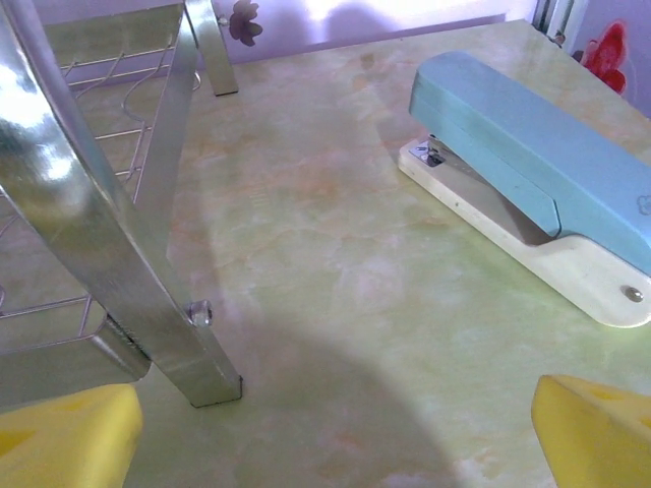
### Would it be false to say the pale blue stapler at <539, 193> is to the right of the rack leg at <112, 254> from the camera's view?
no

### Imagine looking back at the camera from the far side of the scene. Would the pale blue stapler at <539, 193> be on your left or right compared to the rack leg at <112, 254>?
left

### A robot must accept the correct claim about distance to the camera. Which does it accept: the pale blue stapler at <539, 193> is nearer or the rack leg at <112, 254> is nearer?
the rack leg is nearer

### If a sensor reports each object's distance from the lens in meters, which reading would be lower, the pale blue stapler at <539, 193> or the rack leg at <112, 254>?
the rack leg

